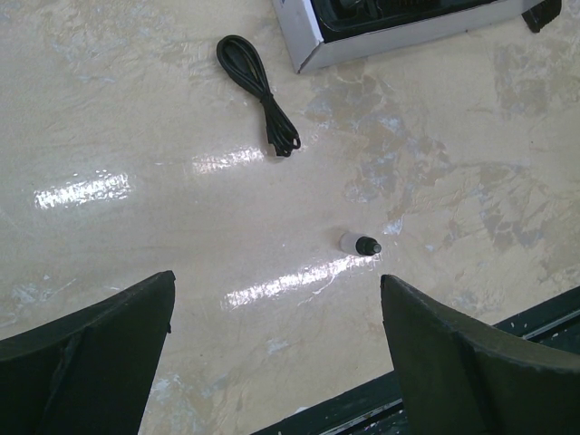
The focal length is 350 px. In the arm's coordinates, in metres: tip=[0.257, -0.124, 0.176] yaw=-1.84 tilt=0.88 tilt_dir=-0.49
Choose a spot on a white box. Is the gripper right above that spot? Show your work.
White box: at (311, 53)
Spot straight below the gripper: (235, 249)
Error right in the image ≈ 0.054 m
Error up in the image ≈ 0.157 m
Image right, in the arm's axes = (cos(yaw), sin(yaw)) = (cos(-1.84), sin(-1.84)) = (-0.266, -0.964)
Image up, in the arm's axes = (-sin(yaw), cos(yaw)) = (0.964, -0.266)
Move = error right · image right + error up · image up = 0.054 · (-0.266, -0.964) + 0.157 · (0.964, -0.266) = (0.137, -0.094) m
New position = tip + move = (0.257, -0.124) + (0.137, -0.094) = (0.394, -0.218) m
Distance to move = √(0.137² + (-0.094)²) = 0.166 m
Lined up (within 0.02 m)? 0.166 ≥ 0.02, so no
